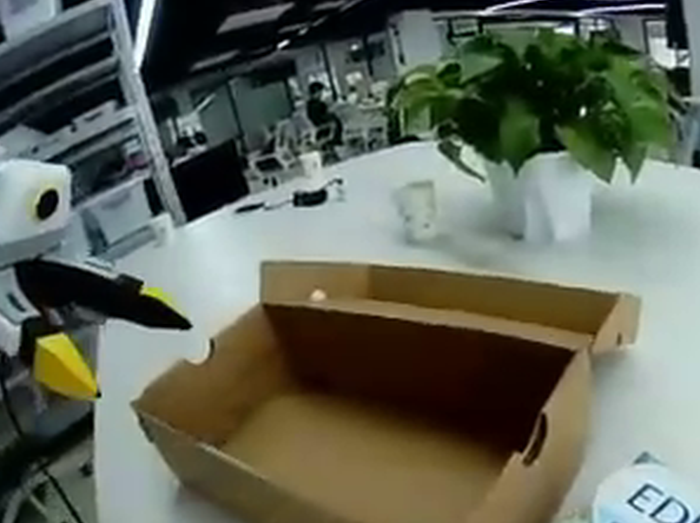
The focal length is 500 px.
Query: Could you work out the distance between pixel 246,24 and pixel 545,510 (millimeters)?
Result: 6185
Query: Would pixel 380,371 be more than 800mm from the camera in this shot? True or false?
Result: False.
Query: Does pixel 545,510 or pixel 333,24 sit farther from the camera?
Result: pixel 333,24
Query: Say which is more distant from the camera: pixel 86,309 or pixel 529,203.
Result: pixel 529,203
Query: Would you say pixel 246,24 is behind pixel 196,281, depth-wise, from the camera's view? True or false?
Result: True.
